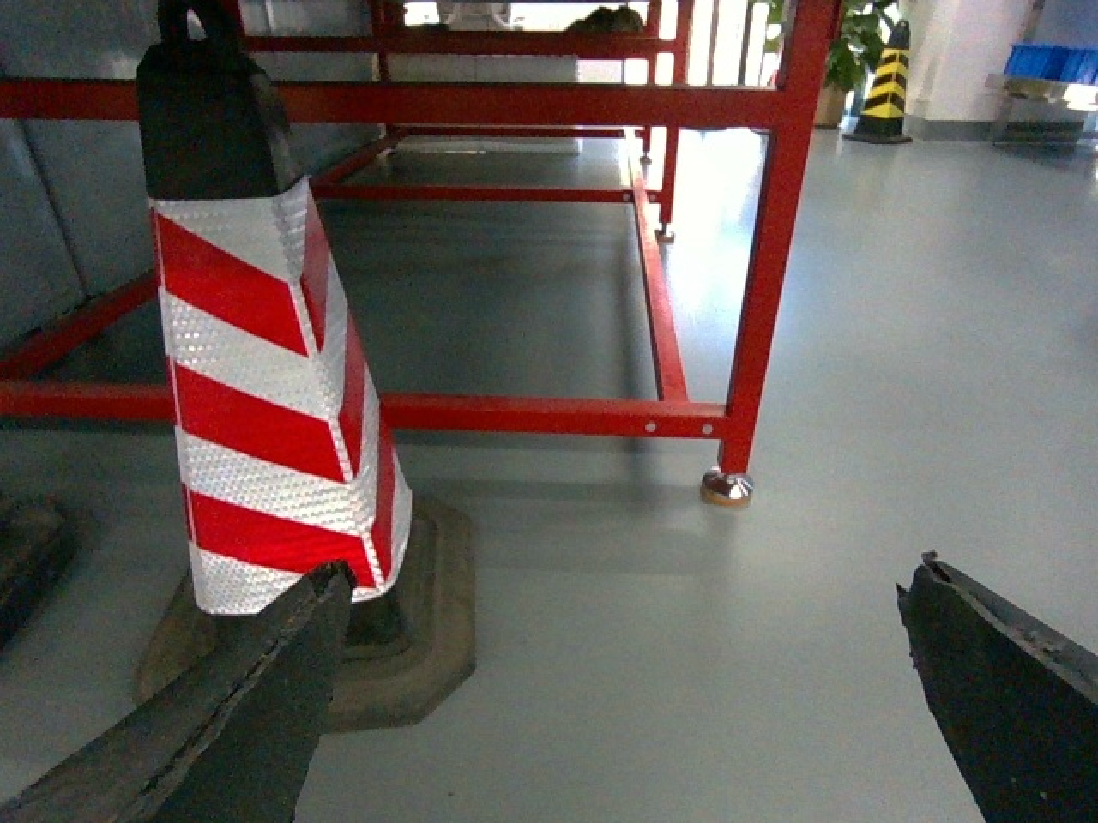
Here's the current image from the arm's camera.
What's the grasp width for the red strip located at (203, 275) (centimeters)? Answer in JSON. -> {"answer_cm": 5.3}
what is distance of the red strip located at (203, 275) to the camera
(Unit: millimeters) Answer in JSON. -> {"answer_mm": 576}
